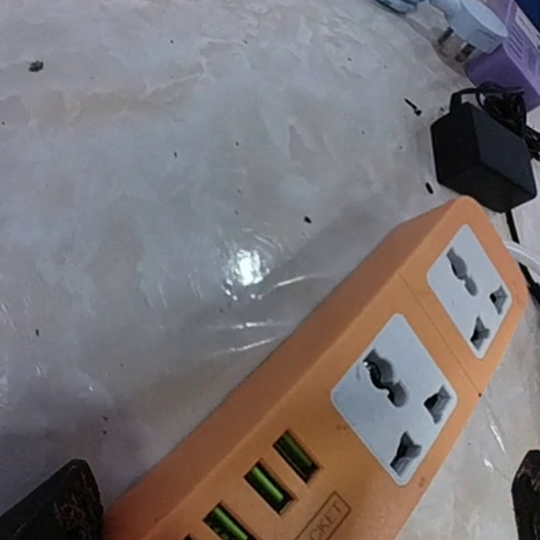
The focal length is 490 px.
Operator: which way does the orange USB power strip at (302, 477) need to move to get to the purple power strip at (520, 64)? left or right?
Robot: right
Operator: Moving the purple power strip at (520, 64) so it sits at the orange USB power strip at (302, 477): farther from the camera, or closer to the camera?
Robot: closer
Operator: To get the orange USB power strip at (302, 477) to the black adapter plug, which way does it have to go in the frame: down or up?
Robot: up
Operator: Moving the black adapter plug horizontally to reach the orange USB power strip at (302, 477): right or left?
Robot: left
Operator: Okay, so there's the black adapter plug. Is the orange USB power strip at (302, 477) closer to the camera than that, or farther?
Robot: closer
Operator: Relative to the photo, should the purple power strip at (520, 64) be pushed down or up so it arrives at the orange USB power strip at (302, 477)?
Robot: down
